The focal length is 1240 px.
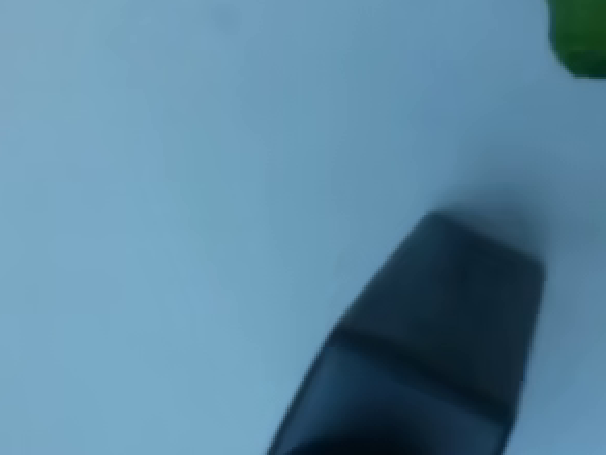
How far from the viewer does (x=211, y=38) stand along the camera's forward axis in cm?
30.3

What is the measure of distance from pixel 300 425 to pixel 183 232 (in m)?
0.103

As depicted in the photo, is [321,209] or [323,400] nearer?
[323,400]

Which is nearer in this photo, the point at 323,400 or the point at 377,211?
the point at 323,400

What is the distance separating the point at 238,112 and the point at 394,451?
117mm

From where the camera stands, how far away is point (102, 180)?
0.315m

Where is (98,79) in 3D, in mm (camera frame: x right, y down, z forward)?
(-49, -36, 310)

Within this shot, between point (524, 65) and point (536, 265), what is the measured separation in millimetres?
48

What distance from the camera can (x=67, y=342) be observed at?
325mm

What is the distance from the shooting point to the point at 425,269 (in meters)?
0.259

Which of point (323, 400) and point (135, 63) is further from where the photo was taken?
point (135, 63)

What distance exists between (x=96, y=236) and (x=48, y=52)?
46 mm

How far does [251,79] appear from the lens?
30.3 centimetres

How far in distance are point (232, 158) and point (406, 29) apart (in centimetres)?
5.2

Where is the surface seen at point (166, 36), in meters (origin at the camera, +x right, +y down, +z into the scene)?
(-0.032, -0.046, 0.305)

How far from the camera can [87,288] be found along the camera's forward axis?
32.1 cm

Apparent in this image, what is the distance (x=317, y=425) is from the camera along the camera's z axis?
218 mm

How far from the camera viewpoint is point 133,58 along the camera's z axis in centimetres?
30.7

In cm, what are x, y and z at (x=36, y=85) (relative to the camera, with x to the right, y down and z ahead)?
(-6.5, -3.4, 31.3)

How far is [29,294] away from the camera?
324 mm

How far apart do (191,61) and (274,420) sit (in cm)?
9.3
